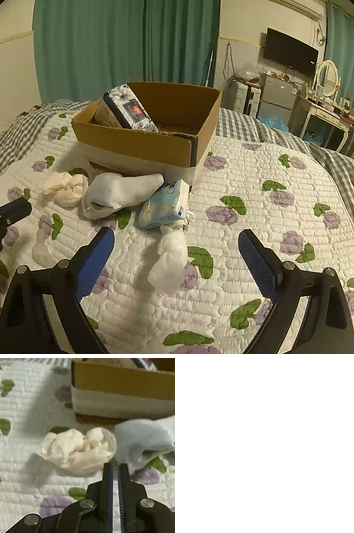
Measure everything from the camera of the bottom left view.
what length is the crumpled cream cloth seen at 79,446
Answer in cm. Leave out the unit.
9.8
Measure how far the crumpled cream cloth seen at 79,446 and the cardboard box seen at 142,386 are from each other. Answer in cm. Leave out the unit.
11.5
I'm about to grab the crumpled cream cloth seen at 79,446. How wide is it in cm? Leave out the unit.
5.8
